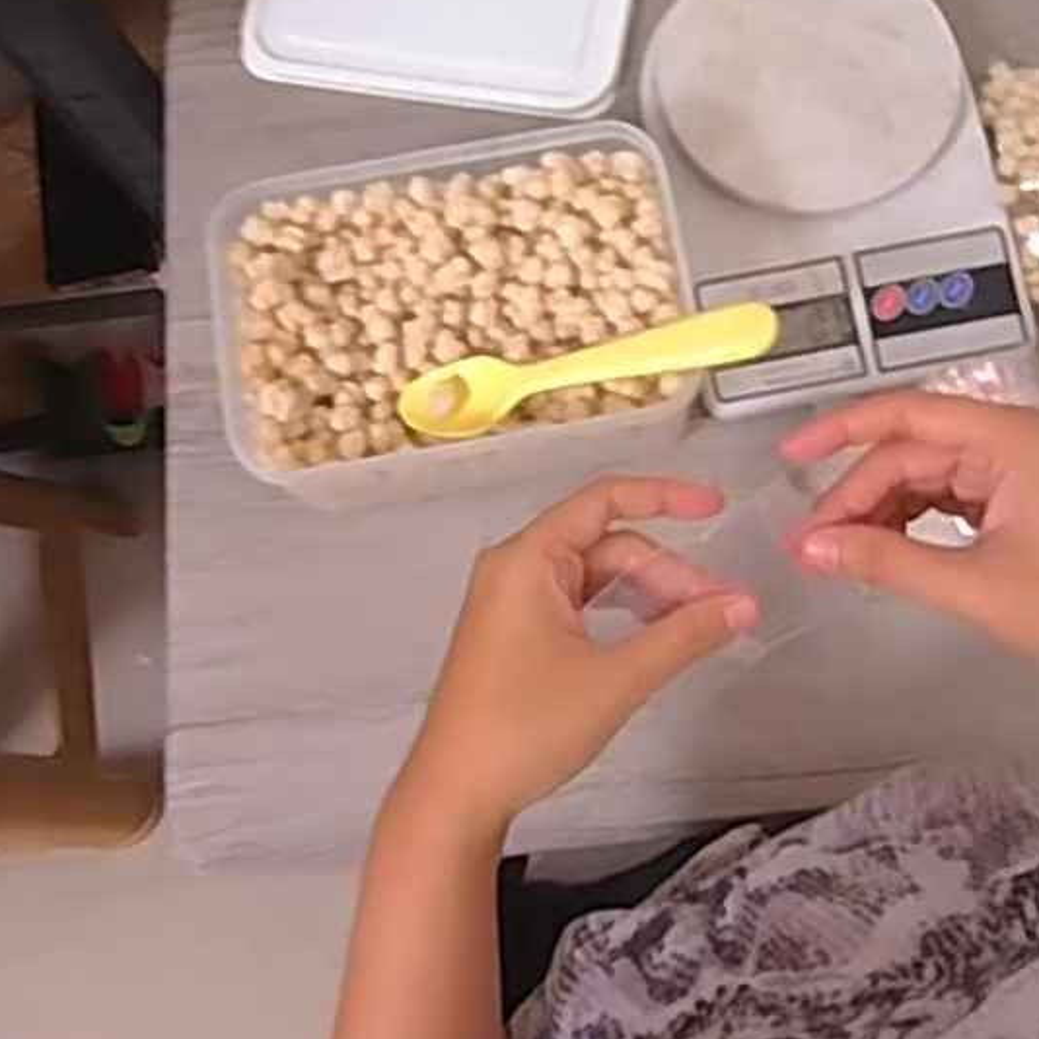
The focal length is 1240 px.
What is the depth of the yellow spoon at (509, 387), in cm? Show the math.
Edge pixels: (401, 417), (778, 315)
Actual span across the view: about 15.2 cm
Apparent span = sqrt((778 - 401)^2 + (417 - 315)^2) = 391 px
Depth = focal length * actual span / apparent span = 1240 * 15.2 / 391 = 48.2 cm
